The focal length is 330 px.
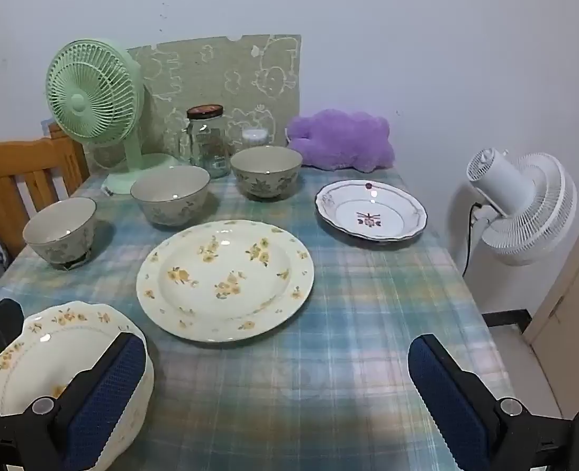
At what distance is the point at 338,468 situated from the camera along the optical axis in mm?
214

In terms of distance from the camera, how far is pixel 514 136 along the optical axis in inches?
27.86

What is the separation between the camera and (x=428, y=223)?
20.10 inches

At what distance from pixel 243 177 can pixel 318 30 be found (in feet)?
1.217

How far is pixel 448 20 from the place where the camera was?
553 mm

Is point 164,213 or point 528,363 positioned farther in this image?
point 528,363

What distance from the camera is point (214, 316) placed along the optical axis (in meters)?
0.338

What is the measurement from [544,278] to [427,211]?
706 mm

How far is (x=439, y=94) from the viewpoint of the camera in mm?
660

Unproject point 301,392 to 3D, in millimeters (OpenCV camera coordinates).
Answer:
(12, 144, 276)

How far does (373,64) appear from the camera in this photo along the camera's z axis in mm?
628

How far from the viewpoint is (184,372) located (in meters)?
0.288

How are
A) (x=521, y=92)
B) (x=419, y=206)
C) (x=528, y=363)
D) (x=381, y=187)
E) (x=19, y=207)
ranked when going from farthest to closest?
(x=528, y=363) > (x=19, y=207) > (x=521, y=92) > (x=381, y=187) > (x=419, y=206)

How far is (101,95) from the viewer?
0.435 m

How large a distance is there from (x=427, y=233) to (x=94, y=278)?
0.502 metres

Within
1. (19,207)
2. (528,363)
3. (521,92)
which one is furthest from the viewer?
(528,363)

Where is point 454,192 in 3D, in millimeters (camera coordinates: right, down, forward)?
(456, -120, 812)

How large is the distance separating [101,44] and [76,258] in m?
0.346

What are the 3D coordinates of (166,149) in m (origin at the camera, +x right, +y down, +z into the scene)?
(-0.293, -0.208, 0.728)

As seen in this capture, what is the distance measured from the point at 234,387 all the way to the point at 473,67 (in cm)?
80.7

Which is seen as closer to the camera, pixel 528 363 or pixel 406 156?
pixel 406 156

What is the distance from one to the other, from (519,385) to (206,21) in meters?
1.528

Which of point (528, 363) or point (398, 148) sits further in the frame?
point (528, 363)
